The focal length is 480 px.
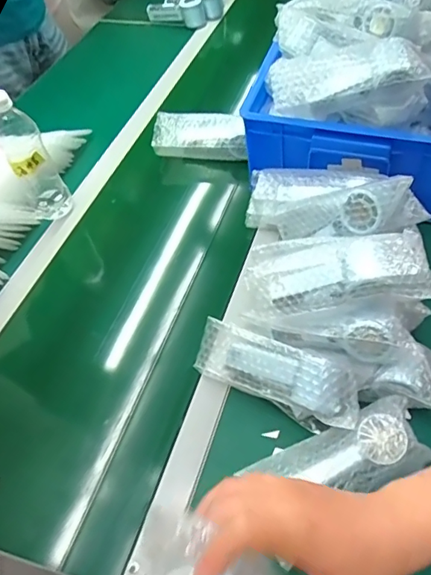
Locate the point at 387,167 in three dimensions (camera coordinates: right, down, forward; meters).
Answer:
(0.253, -0.176, 0.673)

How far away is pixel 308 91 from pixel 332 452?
1.538ft

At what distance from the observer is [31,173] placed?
765mm

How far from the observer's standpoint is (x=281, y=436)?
1.906ft

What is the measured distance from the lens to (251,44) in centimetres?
158.6

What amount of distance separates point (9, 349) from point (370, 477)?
0.618 metres

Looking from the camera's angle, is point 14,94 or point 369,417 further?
point 14,94

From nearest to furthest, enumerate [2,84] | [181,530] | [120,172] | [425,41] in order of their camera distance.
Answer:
[181,530] < [425,41] < [2,84] < [120,172]

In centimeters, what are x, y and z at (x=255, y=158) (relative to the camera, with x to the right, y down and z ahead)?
(6.5, -20.8, 76.3)

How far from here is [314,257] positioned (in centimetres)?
54.9

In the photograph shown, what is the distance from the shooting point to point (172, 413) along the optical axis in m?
0.619

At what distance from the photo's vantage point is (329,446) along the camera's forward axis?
19.98 inches

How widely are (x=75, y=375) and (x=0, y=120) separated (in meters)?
0.479

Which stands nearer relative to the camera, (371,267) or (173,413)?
(371,267)

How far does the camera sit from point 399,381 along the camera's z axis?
0.540 metres

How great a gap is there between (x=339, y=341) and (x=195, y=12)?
994 millimetres

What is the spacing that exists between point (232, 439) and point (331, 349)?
0.163 meters

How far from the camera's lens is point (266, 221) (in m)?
0.747

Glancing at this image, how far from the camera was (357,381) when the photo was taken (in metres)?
0.549

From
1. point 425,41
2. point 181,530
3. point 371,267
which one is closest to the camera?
point 181,530

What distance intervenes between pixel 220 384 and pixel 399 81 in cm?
46.4

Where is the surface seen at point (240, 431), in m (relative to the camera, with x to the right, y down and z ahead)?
(0.032, 0.175, 0.595)

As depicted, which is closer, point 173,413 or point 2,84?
point 173,413
